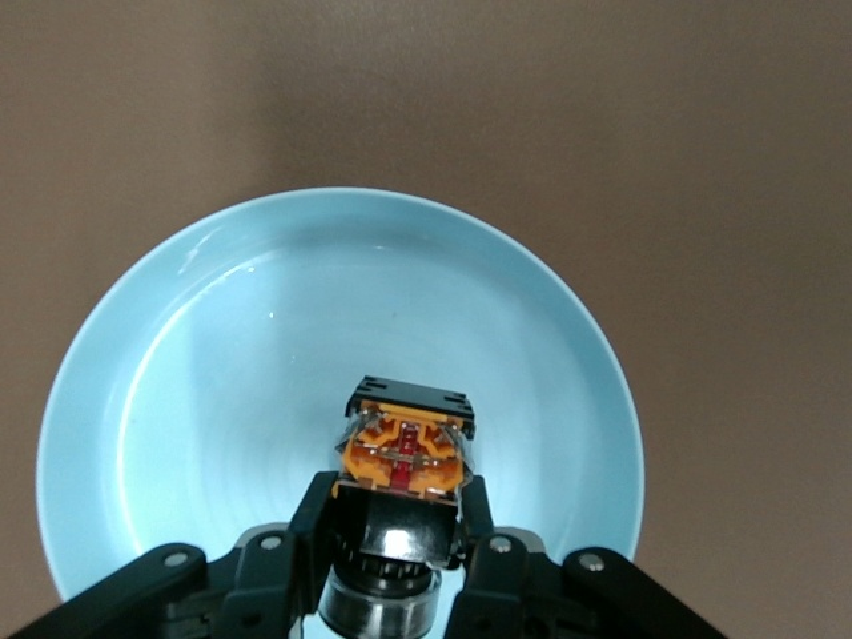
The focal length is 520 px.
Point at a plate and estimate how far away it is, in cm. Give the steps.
Pixel: (205, 382)
Edges: (49, 404), (617, 362)
Size in the image = √((617 - 49)² + (404 - 362)²) = 570 px
Actual size ≈ 17.4 cm
Distance from the camera = focal length × actual size / size in the image = 520 × 17.4 / 570 = 15.9 cm
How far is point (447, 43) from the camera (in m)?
0.170
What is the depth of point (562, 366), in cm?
16.9
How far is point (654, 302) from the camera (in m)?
0.179
